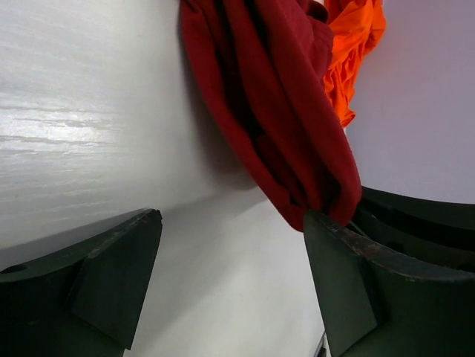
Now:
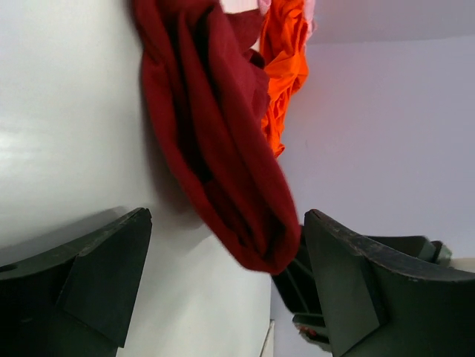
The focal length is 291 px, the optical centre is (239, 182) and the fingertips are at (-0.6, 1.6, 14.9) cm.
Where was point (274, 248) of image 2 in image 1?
[330, 209]
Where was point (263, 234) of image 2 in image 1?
[317, 193]
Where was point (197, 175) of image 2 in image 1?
[245, 129]
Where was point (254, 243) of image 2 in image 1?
[308, 202]
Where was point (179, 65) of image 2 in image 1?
[219, 11]
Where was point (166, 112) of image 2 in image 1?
[207, 64]
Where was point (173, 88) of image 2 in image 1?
[216, 39]
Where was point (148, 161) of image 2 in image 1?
[192, 117]
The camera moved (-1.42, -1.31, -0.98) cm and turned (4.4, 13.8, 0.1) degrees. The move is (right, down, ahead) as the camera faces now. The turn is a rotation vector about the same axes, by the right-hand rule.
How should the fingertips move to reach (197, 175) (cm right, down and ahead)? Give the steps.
Match in image 1: (245, 129)
Lens distortion: small
With the camera's turn undone = (245, 129) rotated by (-4.4, -13.8, -0.1) degrees = (174, 151)
Shift in y = 151 - 175 = -24 px
Pixels from centre = 151 - 182 = -31 px
Depth = (focal length × move down - pixels from centre × move ahead) / shift = (291 × (-1.31) - (-31) × (-0.98)) / (-24) = (-381.21 - 30.38) / (-24) = -411.59 / (-24) = 17.1 cm
Right of the camera = (x - centre x) × depth / focal length = (197 - 239) × 17.1 / 291 = -2.5 cm
Down from the camera = (y - centre y) × depth / focal length = (175 - 182) × 17.1 / 291 = -0.4 cm
Offset = (right, down, depth) - fingertips = (-2.5, -0.4, 17.1) - (-0.6, 1.6, 14.9) = (-1.9, -2.0, 2.2) cm
Between the fingers? no
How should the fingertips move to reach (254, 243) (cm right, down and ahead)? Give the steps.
Match in image 1: (308, 202)
Lens distortion: small
With the camera's turn undone = (308, 202) rotated by (-4.4, -13.8, -0.1) degrees = (237, 224)
Shift in y = 224 - 243 = -19 px
Pixels from centre = 224 - 182 = 42 px
Depth = (focal length × move down - pixels from centre × move ahead) / shift = (291 × (-1.31) - 42 × (-0.98)) / (-19) = (-381.21 - (-41.16)) / (-19) = -340.05 / (-19) = 17.9 cm
Right of the camera = (x - centre x) × depth / focal length = (254 - 239) × 17.9 / 291 = 0.9 cm
Down from the camera = (y - centre y) × depth / focal length = (243 - 182) × 17.9 / 291 = 3.8 cm
Offset = (right, down, depth) - fingertips = (0.9, 3.8, 17.9) - (-0.6, 1.6, 14.9) = (1.5, 2.2, 3.0) cm
Between the fingers? no
